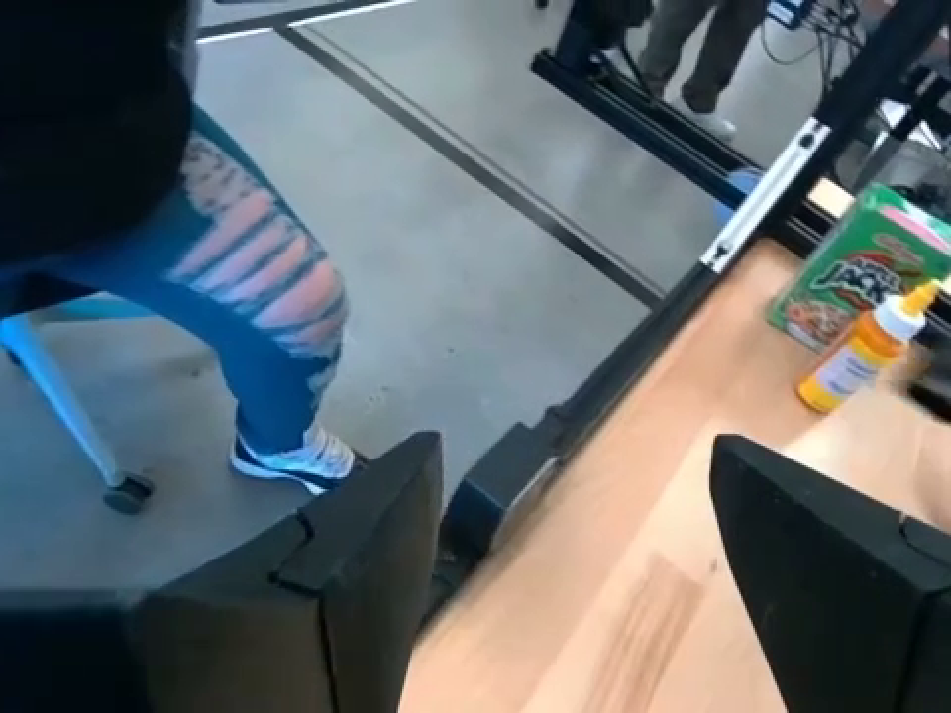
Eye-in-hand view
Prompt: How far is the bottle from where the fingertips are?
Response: approximately 382 millimeters

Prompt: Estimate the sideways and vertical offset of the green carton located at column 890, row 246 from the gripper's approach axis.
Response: 241 millimeters to the right, 30 millimeters down

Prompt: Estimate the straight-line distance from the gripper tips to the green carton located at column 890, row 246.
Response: approximately 421 millimeters

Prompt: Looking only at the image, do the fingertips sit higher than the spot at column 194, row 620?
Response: yes

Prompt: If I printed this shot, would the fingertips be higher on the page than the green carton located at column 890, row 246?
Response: no

